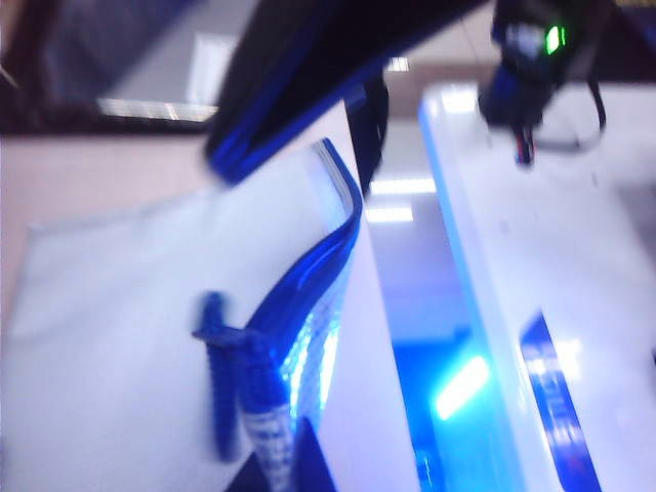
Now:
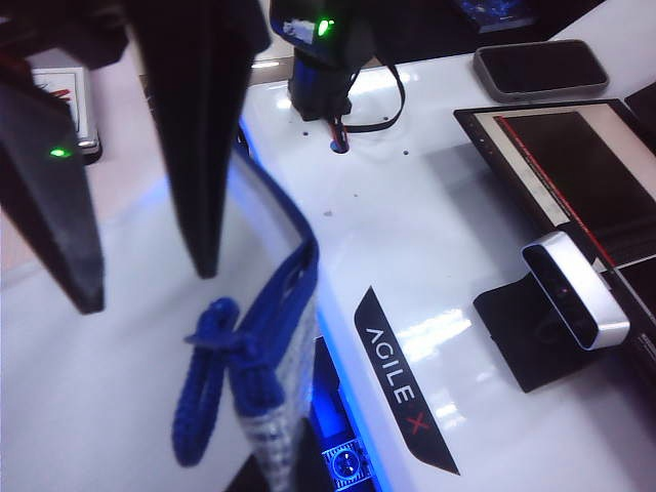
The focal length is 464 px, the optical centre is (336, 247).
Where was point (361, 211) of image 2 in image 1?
[539, 230]
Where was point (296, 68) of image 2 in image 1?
[499, 76]
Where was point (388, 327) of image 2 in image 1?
[555, 355]
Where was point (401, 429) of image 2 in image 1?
[555, 464]
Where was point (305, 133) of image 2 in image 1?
[489, 140]
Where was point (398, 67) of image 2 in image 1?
[601, 89]
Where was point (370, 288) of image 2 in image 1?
[540, 312]
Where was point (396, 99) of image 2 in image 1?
[591, 121]
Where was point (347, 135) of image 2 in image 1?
[535, 150]
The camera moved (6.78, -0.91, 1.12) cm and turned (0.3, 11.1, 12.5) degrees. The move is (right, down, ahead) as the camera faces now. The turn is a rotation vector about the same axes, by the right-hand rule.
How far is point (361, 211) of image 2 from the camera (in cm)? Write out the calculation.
Match in image 1: (539, 230)
Lens distortion: small
Corrected for the turn = (539, 230) rotated by (-0.3, -11.1, -12.5) degrees = (432, 202)
Disparity in x = 432 - 361 = 71 px
Pixels from centre = 432 - 336 = 96 px
Depth = (focal length * move right - pixels from centre * move ahead) / disparity = (464 * 6.78 - 96 * 1.12) / 71 = (3145.92 - 107.52) / 71 = 3038.4 / 71 = 42.8 cm
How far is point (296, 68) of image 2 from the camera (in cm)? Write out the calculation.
Match in image 1: (499, 76)
Lens distortion: small
Corrected for the turn = (499, 76) rotated by (-0.3, -11.1, -12.5) degrees = (366, 65)
Disparity in x = 366 - 296 = 70 px
Pixels from centre = 366 - 336 = 30 px
Depth = (focal length * move right - pixels from centre * move ahead) / disparity = (464 * 6.78 - 30 * 1.12) / 70 = (3145.92 - 33.6) / 70 = 3112.32 / 70 = 44.5 cm
